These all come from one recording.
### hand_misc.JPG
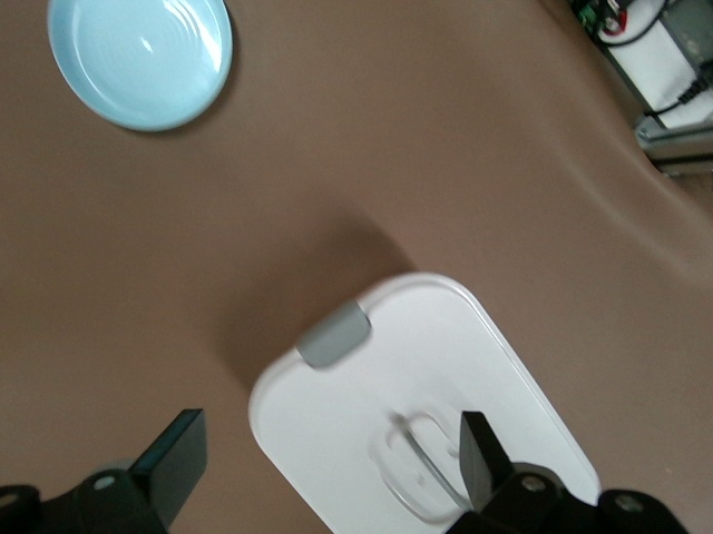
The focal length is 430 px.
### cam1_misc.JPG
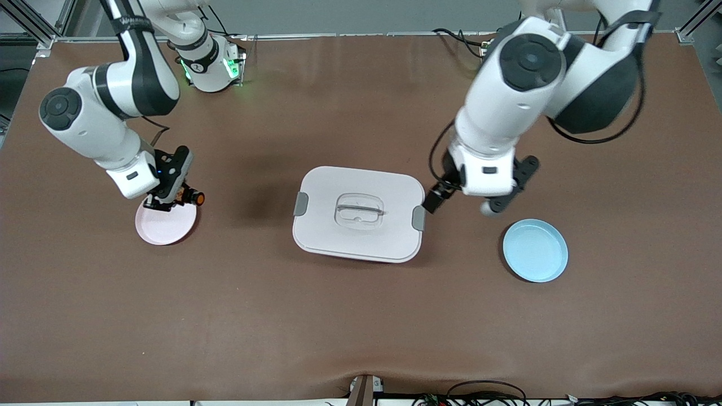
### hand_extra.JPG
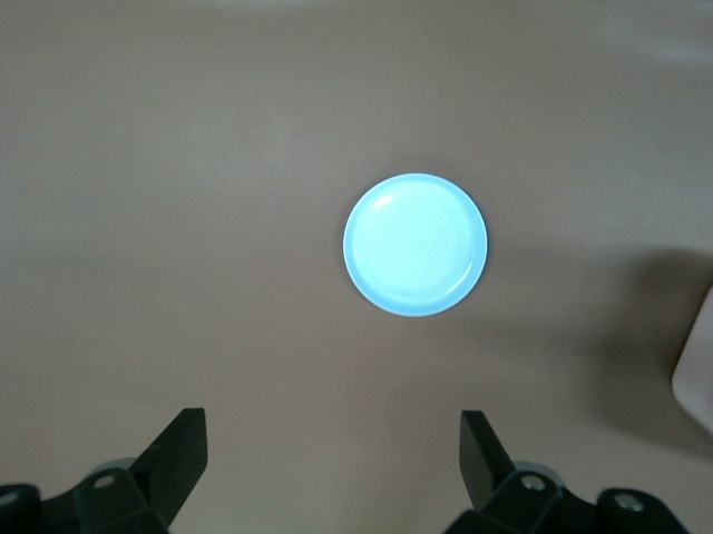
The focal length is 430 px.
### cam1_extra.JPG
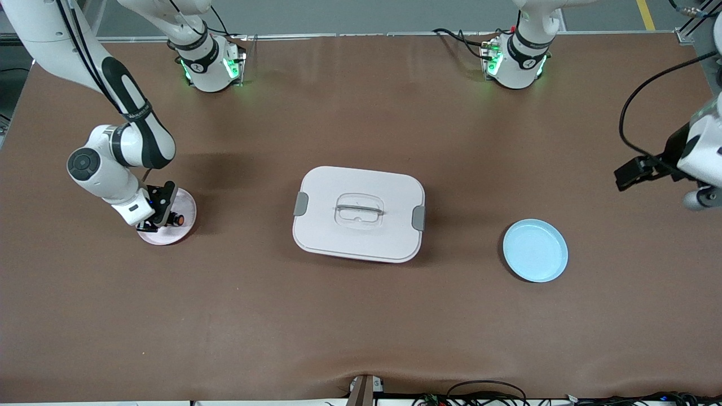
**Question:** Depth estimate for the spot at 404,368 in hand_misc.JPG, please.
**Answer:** 15.0 inches

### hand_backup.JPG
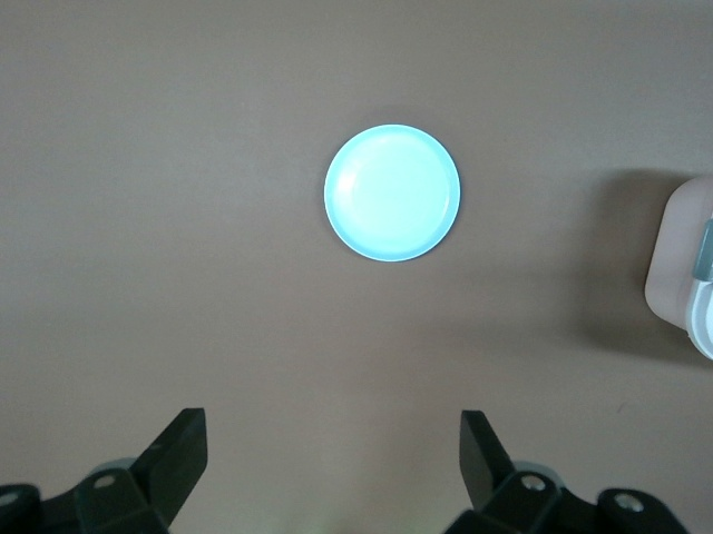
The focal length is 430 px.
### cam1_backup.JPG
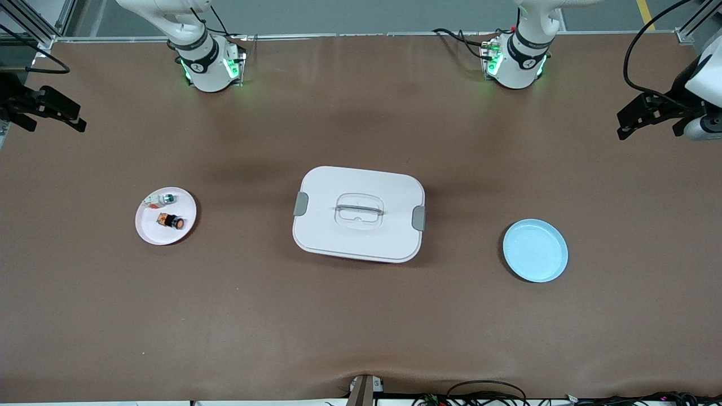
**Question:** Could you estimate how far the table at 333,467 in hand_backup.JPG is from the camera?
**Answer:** 26.7 inches

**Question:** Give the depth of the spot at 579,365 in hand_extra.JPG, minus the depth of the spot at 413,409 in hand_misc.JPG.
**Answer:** 7.4 inches

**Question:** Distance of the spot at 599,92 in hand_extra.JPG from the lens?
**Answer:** 20.6 inches

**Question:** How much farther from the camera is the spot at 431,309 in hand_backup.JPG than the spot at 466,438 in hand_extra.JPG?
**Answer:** 19.1 inches

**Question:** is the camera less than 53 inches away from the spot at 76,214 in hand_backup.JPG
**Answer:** yes

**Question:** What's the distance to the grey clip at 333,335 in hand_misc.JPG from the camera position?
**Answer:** 14.5 inches

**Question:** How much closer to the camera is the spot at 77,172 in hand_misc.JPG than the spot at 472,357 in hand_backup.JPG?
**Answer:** 5.9 inches

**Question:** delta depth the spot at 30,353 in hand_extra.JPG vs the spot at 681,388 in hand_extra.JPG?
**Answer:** 6.3 inches

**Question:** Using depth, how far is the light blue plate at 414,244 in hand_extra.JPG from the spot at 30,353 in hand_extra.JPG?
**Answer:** 25.1 inches

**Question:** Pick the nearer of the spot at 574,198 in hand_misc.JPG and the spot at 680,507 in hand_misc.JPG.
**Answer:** the spot at 574,198 in hand_misc.JPG

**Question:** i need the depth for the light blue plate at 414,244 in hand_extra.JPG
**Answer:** 22.6 inches

